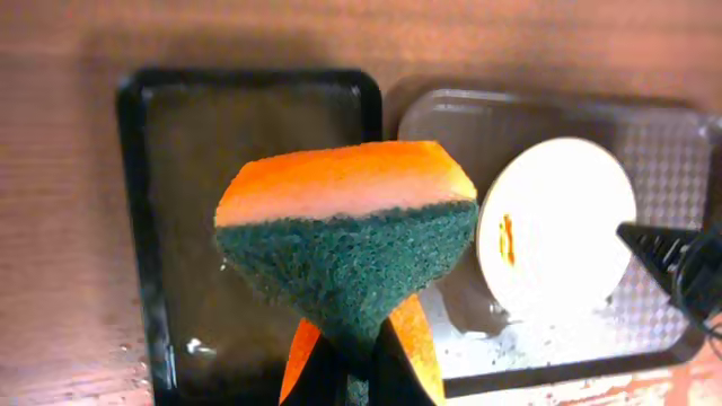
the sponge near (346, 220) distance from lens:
6.6 centimeters
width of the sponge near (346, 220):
4.1 centimeters
